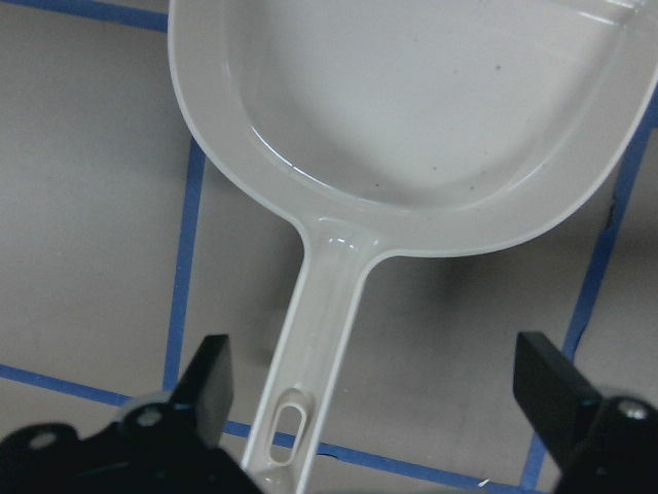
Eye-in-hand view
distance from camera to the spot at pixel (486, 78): 246 mm
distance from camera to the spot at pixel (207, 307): 293 mm
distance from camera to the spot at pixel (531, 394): 134 mm
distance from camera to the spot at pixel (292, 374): 217 mm
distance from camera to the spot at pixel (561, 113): 248 mm
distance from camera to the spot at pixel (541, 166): 252 mm
